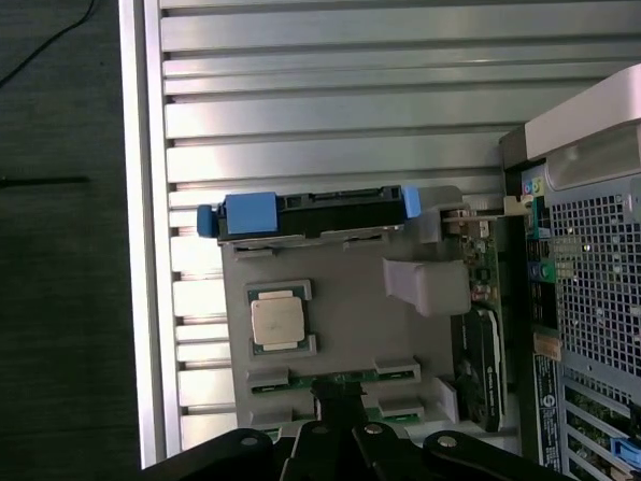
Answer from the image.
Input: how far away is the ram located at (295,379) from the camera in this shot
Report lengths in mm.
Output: roughly 364 mm
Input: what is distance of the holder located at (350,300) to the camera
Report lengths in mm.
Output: roughly 374 mm
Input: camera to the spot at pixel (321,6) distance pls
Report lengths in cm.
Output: roughly 39.0 cm
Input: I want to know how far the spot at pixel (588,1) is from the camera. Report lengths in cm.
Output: roughly 39.4 cm
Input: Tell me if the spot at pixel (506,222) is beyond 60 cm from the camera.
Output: no
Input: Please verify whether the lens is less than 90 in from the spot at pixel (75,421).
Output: yes
